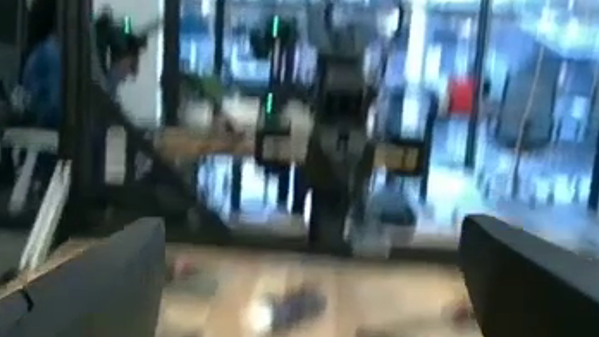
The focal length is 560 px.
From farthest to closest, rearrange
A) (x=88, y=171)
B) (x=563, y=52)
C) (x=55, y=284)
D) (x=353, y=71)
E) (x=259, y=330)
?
(x=563, y=52), (x=88, y=171), (x=353, y=71), (x=259, y=330), (x=55, y=284)

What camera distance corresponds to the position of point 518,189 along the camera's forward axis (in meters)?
4.045

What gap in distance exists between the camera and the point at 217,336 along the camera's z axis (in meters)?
0.547

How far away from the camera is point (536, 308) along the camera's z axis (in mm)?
84

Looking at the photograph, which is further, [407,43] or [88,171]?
[407,43]

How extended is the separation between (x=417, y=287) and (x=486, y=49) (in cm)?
354.7

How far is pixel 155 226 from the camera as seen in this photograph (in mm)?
102

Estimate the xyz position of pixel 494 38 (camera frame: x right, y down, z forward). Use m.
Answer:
(1.345, -0.899, 3.905)

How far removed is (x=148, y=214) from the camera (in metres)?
0.858

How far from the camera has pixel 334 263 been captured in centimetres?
76.5

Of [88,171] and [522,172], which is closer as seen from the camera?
[88,171]

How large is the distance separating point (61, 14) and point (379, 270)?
537mm

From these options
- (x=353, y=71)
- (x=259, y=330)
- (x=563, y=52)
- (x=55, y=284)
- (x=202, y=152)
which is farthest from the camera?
(x=563, y=52)

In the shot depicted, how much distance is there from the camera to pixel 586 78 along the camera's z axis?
3.914 metres

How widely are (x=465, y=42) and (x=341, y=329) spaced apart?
367.0 cm

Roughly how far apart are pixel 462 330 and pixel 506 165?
367.0 cm

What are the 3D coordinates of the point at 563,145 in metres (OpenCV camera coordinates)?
(1.832, -0.165, 3.968)

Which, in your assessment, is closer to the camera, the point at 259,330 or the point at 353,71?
the point at 259,330

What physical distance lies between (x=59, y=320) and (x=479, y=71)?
4.132 metres

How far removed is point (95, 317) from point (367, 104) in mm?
561

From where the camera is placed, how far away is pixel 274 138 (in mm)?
620

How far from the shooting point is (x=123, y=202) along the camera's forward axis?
0.890 metres

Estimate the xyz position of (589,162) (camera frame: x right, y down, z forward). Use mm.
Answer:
(2018, -46, 3988)
